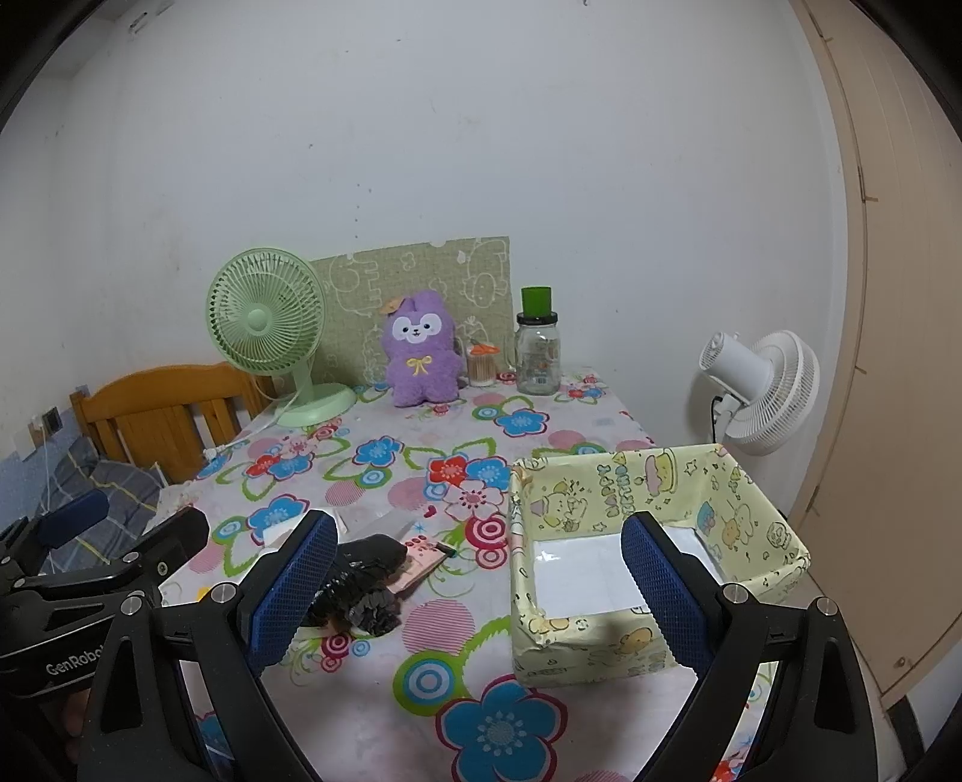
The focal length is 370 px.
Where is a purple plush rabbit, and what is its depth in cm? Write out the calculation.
Pixel: (419, 329)
Endpoints: (385, 351), (453, 344)
Span in the image = √((453 - 385)² + (351 - 344)²) = 68 px
Real span ≈ 12.8 cm
Depth = focal length · real span / span in the image = 370 · 12.8 / 68 = 69.6 cm
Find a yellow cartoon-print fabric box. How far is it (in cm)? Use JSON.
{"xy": [696, 487], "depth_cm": 29.9}
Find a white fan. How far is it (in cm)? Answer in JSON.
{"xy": [769, 381], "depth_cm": 59.5}
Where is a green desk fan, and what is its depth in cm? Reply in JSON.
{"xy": [265, 299], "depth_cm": 49.2}
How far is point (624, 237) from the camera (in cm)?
67.9
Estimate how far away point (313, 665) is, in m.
0.223
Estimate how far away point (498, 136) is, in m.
0.588
